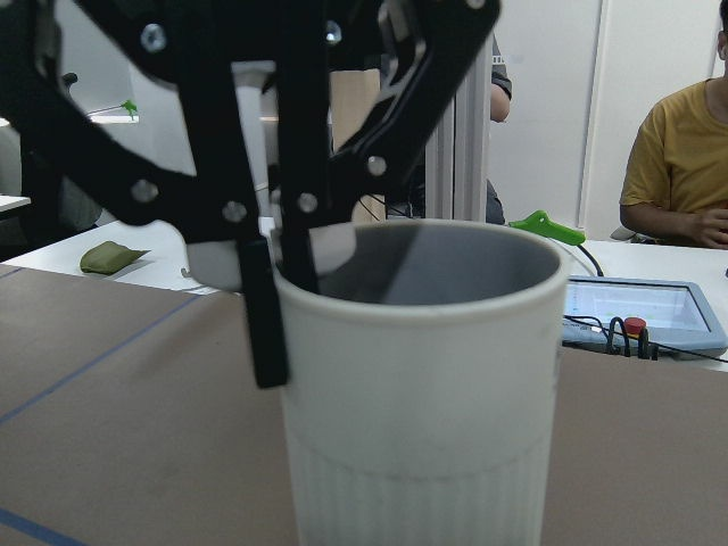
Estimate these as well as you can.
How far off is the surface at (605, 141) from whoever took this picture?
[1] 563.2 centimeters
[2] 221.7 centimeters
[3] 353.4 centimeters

[2]

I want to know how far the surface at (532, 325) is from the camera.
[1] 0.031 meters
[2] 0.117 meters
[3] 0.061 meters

[2]

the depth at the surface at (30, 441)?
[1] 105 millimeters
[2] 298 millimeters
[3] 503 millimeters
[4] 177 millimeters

[3]

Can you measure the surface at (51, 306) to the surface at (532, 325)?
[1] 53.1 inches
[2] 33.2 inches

[2]

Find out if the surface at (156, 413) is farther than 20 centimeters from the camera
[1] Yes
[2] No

[1]

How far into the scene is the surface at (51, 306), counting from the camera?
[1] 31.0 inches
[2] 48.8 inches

[1]

